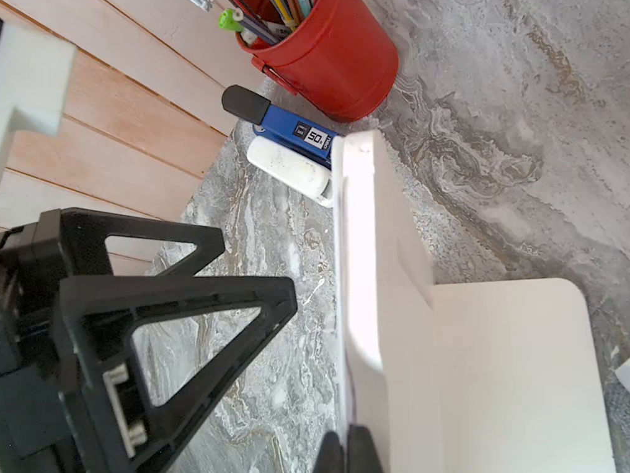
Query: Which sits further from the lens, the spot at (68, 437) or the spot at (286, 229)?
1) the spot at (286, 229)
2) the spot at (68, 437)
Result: 1) the spot at (286, 229)
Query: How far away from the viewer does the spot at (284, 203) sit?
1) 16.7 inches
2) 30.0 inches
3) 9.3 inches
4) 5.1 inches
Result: 1) 16.7 inches
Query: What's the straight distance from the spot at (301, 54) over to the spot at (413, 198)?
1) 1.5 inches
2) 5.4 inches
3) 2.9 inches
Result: 2) 5.4 inches
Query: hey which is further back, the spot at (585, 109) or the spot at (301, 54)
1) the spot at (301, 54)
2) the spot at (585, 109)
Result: 1) the spot at (301, 54)
